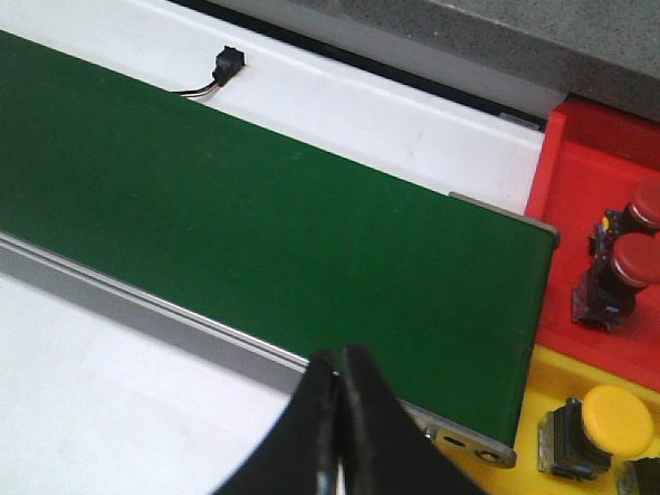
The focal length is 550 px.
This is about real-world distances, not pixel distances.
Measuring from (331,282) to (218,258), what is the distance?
71 millimetres

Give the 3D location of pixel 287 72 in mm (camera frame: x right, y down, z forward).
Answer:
(-41, -168, 528)

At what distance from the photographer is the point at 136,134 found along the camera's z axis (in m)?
0.385

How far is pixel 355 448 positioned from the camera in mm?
81

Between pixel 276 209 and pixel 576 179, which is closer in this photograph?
pixel 276 209

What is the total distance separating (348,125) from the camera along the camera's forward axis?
49.8 cm

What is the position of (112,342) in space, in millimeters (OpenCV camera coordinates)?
(-147, 64, 376)

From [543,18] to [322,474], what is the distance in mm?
472

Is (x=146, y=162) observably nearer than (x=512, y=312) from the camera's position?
No

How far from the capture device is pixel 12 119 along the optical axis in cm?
38.5

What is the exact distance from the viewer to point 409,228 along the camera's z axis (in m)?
0.363

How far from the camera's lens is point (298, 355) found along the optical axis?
1.018ft

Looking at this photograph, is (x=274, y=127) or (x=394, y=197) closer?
(x=394, y=197)

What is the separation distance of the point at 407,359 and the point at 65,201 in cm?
23.4

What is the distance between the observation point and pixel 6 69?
408 millimetres

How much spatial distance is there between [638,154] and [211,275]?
1.290ft

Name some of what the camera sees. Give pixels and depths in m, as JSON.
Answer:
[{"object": "small black connector", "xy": [226, 64], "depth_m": 0.510}, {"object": "yellow tray", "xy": [541, 393], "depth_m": 0.378}, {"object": "red tray", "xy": [574, 175], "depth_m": 0.486}]

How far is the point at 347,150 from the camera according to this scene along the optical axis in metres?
0.483
